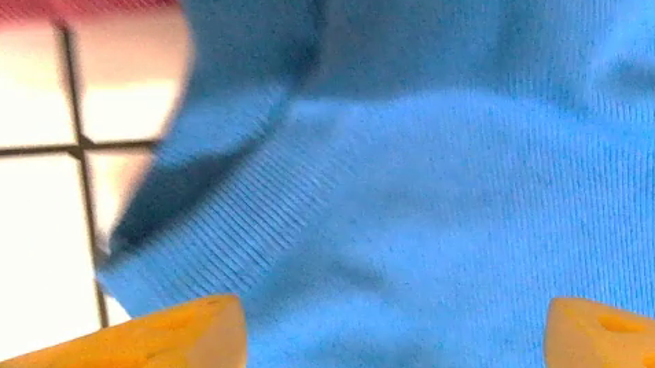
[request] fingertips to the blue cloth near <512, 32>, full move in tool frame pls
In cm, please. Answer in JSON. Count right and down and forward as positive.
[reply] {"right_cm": 3.3, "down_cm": -2.9, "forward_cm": 7.5}
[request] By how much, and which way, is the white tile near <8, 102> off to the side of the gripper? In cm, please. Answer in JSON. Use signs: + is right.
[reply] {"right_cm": -10.0}
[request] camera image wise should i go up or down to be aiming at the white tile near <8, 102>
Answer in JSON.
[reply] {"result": "up"}
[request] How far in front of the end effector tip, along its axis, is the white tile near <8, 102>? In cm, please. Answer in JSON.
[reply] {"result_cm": 5.9}
